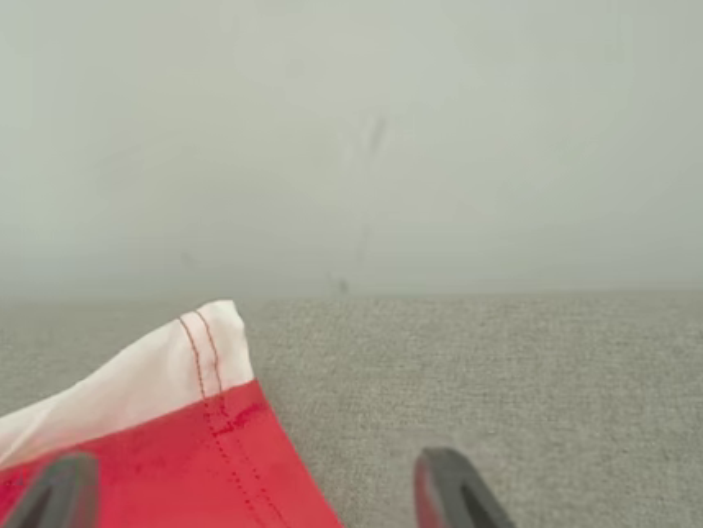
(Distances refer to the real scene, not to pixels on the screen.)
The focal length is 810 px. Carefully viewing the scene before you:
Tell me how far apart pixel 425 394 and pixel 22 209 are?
0.321 metres

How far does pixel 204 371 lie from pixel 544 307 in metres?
0.118

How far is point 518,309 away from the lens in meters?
0.273

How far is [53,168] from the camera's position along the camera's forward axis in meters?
0.454

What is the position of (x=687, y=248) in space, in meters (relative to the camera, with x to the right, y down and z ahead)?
(0.166, -0.006, 0.428)

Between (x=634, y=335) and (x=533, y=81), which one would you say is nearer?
(x=634, y=335)

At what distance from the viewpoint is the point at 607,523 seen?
0.611ft

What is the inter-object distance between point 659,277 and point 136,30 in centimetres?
28.7

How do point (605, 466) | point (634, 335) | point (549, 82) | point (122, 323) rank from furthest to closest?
point (549, 82) > point (122, 323) > point (634, 335) > point (605, 466)

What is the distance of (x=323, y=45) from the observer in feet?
1.323

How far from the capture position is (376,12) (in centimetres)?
39.3

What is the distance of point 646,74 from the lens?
39.1cm

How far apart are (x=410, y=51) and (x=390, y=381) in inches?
7.83

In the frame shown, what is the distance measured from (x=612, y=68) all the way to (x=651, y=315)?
16.6 cm

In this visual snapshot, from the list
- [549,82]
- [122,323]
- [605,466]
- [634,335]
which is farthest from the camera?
[549,82]

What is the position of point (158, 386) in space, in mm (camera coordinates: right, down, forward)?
(-52, 32, 213)

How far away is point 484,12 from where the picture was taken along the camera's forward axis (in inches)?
15.25

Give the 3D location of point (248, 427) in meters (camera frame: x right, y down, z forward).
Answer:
(-0.028, 0.044, 0.218)

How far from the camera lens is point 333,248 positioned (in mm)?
456

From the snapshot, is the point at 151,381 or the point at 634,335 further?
the point at 634,335

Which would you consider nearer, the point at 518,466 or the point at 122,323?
the point at 518,466

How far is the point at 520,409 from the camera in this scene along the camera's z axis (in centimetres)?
22.8

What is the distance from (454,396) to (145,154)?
26.6 cm
